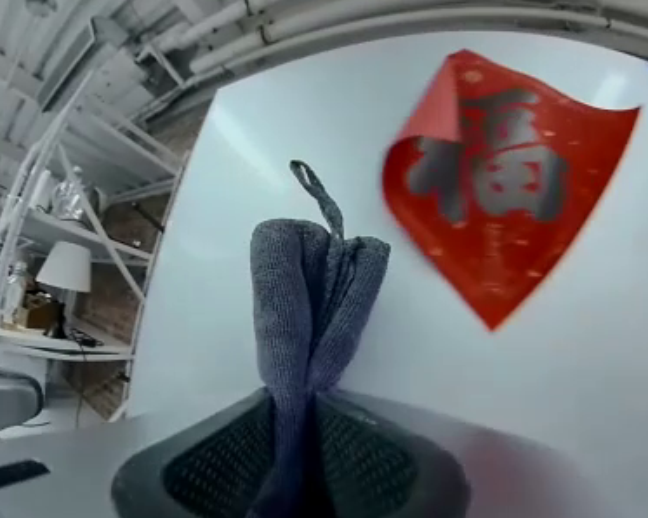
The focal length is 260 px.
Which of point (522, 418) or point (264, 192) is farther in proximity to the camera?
point (264, 192)

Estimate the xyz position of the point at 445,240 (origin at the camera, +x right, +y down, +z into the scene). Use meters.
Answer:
(0.063, -0.009, 0.131)

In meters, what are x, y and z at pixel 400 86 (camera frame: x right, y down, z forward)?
(0.060, -0.130, 0.177)

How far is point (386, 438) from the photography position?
0.066 metres

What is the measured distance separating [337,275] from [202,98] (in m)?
1.908

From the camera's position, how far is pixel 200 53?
1.179 metres

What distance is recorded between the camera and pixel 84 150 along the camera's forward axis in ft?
2.900

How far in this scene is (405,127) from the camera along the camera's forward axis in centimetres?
12.1

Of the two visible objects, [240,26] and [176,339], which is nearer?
[176,339]

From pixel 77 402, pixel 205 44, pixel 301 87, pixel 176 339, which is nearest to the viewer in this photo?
pixel 176 339

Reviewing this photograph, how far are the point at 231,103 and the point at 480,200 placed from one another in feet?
0.818

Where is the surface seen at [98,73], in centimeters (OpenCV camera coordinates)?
(-143.4, -122.6, 114.7)

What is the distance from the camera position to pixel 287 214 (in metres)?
0.177

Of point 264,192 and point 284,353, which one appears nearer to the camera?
point 284,353

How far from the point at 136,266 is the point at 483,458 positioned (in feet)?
5.027

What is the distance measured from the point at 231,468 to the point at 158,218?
1464 millimetres

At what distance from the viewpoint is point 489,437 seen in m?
0.107

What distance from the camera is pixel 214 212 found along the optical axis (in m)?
0.202

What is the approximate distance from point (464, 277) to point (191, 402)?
191 mm

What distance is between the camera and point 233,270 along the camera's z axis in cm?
17.9

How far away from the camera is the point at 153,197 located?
1.306 m

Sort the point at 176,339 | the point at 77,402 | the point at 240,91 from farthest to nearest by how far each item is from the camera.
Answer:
the point at 77,402, the point at 240,91, the point at 176,339

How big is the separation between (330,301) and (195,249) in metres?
0.141
